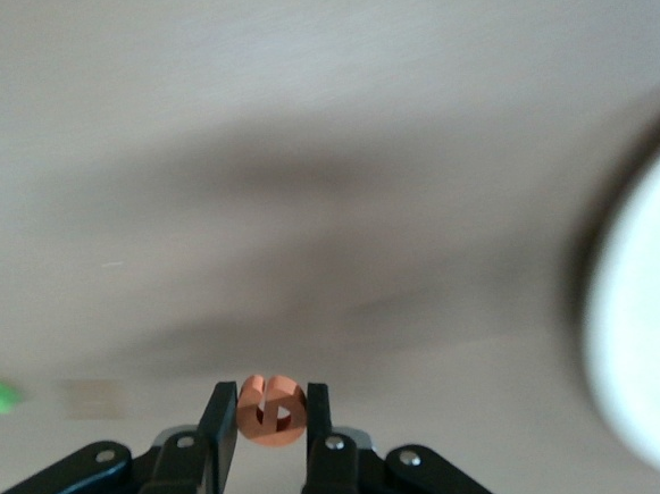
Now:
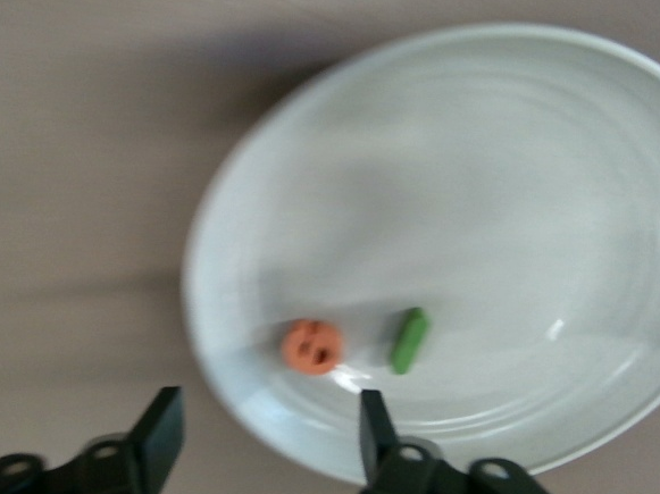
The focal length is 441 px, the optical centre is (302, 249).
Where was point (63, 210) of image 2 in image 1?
[441, 236]
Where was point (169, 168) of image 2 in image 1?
[552, 184]
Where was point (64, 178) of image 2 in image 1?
[449, 205]
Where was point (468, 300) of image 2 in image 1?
out of view
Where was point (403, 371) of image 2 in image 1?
out of view
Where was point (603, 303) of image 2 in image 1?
out of view
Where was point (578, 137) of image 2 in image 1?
out of view
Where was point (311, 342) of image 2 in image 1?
out of view
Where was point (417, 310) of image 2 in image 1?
out of view
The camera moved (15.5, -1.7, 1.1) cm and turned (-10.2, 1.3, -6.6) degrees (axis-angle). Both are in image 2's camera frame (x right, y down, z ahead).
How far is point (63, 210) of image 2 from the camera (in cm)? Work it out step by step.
In image 1: (441, 236)
Lens distortion: small
Corrected for the turn = (441, 236) rotated by (10.2, -1.3, 6.6) degrees = (438, 173)
Parallax in x = 438 − 63 = 375 px
Pixels from centre = 438 − 302 = 136 px
Depth = (focal length × move right − pixels from centre × move ahead) / parallax = (441 × 15.5 − 136 × 1.1) / 375 = (6835.5 − 149.6) / 375 = 6685.9 / 375 = 17.8 cm
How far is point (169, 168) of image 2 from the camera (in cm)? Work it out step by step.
In image 1: (552, 184)
Lens distortion: small
Corrected for the turn = (552, 184) rotated by (10.2, -1.3, 6.6) degrees = (558, 132)
Parallax in x = 558 − 169 = 389 px
Pixels from centre = 558 − 302 = 256 px
Depth = (focal length × move right − pixels from centre × move ahead) / parallax = (441 × 15.5 − 256 × 1.1) / 389 = (6835.5 − 281.6) / 389 = 6553.9 / 389 = 16.8 cm
